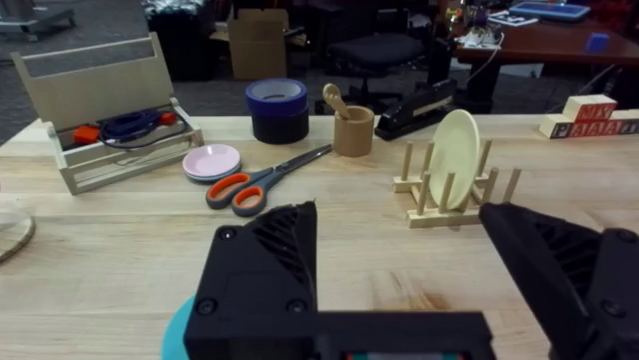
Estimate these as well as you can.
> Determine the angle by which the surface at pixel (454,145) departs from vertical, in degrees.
8
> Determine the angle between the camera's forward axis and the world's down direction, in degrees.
54
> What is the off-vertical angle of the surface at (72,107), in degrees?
1
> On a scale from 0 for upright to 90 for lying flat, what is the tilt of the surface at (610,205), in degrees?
90
